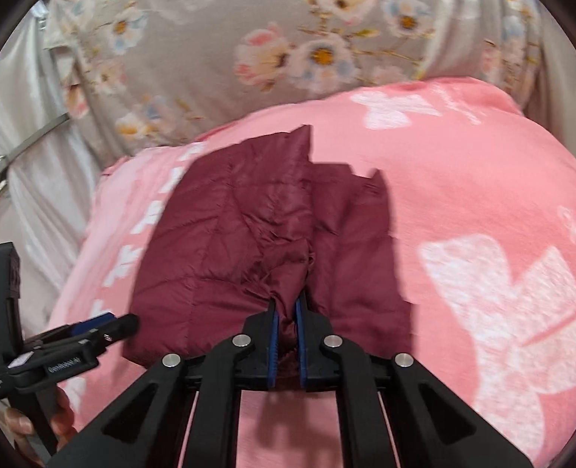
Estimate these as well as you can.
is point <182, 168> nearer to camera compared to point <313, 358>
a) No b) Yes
a
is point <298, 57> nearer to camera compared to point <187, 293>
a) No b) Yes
a
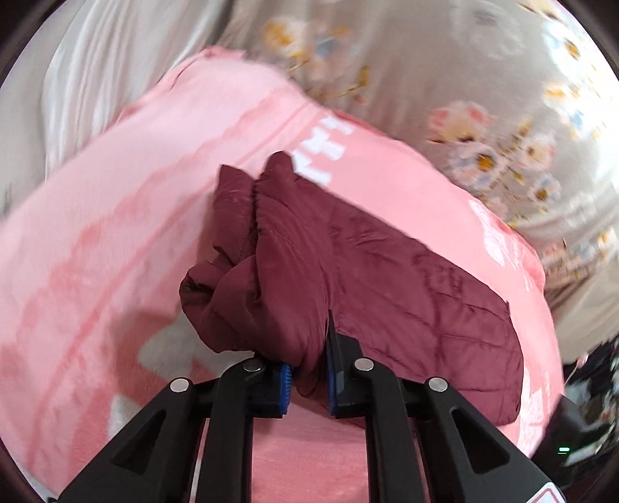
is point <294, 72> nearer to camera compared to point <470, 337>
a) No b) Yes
a
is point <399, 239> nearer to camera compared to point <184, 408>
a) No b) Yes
a
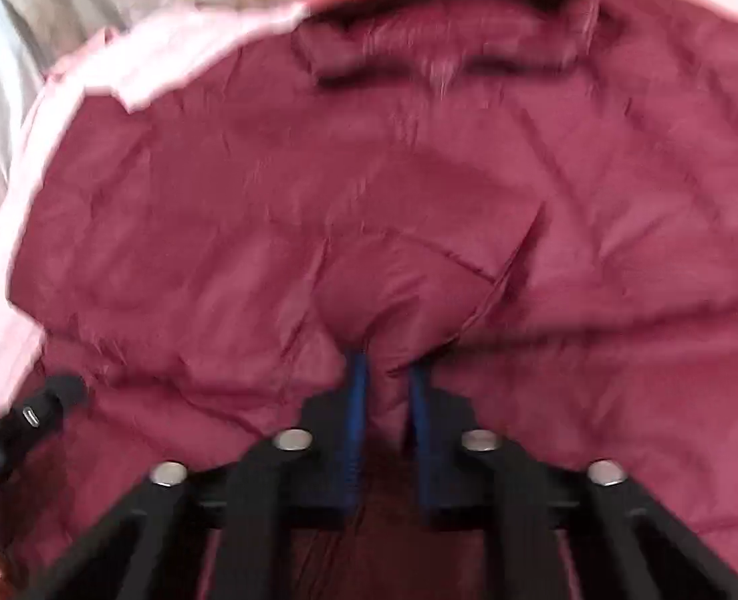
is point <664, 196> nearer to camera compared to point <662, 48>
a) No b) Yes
b
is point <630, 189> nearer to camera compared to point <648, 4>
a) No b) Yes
b
